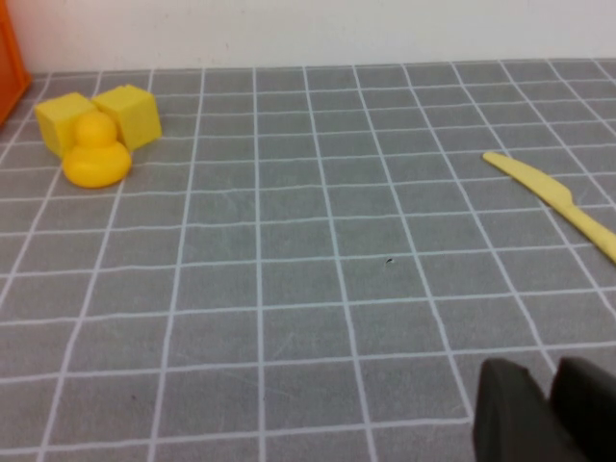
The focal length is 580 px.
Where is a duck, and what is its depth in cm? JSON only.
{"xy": [99, 161], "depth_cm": 42.5}
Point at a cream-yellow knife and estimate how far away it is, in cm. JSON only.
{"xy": [533, 178], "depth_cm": 45.6}
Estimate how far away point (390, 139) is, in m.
0.50
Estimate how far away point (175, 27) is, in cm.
57.1
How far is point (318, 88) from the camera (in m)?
0.58
